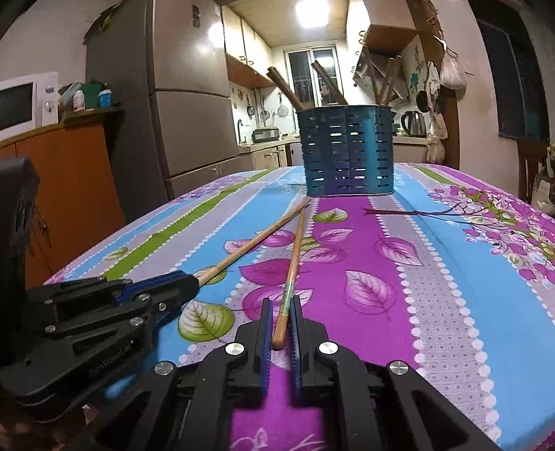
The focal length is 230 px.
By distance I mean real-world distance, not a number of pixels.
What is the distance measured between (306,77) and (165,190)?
10.214 ft

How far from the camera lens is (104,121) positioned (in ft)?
2.290

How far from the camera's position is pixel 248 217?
311mm

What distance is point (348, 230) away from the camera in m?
0.227

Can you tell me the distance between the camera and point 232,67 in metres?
1.885

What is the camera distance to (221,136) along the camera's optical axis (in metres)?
1.064

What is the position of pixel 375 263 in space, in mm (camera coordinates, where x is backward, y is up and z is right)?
(-164, -28, 75)

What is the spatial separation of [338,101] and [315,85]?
3.343 metres

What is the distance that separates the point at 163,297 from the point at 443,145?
5.104 ft

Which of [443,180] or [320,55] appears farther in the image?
[320,55]

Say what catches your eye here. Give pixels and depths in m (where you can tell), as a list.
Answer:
- fridge (190,111): 0.831 m
- microwave (13,103)

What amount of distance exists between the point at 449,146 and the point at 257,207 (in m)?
1.354

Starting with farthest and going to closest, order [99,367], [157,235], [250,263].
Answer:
1. [157,235]
2. [250,263]
3. [99,367]

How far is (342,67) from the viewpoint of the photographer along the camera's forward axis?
2728 millimetres

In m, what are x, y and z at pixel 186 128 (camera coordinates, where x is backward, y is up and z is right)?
(-0.825, 0.396, -0.362)

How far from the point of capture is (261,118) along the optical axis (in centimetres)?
315.4

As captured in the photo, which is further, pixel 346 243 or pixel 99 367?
pixel 346 243

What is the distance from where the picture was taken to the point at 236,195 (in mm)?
435
